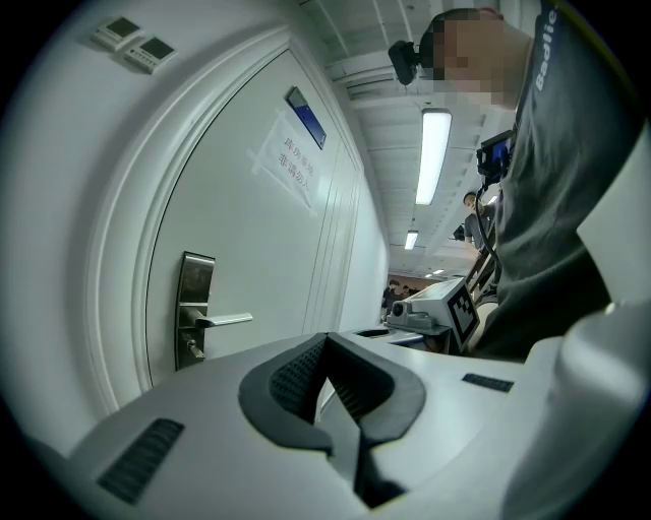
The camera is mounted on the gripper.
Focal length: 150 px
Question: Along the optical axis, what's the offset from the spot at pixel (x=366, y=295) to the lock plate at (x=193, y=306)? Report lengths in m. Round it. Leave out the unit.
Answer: -1.7

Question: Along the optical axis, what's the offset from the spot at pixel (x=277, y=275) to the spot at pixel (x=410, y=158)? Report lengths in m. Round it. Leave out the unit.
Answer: 0.8

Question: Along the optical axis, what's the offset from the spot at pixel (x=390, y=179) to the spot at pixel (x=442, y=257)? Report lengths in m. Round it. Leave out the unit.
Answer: 1.8

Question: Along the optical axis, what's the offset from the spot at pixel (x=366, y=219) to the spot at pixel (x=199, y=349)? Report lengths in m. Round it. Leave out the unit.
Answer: -1.3

